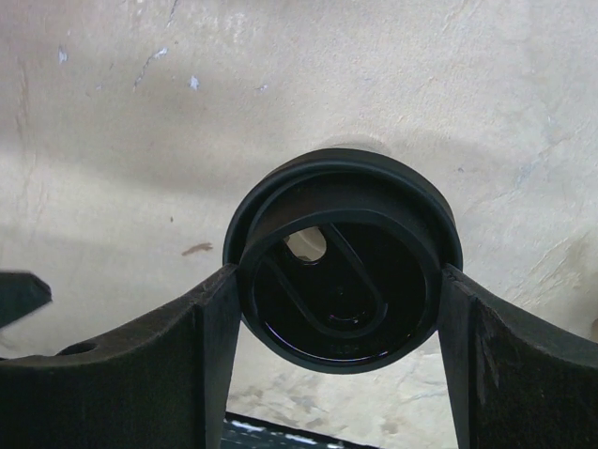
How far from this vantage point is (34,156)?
256 millimetres

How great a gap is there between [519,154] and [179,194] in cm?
19.6

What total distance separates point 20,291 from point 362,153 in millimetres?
130

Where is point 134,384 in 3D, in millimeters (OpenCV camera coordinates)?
(-28, 28, 74)

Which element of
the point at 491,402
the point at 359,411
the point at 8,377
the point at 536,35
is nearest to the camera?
the point at 8,377

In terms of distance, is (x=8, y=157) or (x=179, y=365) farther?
(x=8, y=157)

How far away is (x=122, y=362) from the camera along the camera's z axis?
7.0 cm

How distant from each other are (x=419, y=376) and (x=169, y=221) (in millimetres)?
198

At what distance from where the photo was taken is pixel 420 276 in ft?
0.434

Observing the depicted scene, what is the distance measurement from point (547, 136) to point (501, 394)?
6.88 inches

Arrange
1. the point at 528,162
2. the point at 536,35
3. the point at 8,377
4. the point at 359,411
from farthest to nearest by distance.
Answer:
the point at 359,411, the point at 528,162, the point at 536,35, the point at 8,377

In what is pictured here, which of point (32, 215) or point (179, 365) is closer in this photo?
point (179, 365)

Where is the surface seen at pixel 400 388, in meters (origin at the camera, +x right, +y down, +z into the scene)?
(0.073, 0.118, 0.285)

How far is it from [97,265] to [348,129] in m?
0.186

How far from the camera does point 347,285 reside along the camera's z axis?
142 millimetres

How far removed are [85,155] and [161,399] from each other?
20.7 centimetres

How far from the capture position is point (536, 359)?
2.63 inches

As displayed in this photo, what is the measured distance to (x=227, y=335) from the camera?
128 millimetres

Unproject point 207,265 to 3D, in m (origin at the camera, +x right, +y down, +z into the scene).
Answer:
(-0.058, 0.026, 0.268)

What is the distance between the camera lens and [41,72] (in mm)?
236

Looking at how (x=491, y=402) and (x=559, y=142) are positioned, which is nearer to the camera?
(x=491, y=402)

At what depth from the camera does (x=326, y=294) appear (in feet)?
0.476

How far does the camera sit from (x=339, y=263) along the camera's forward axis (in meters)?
0.139
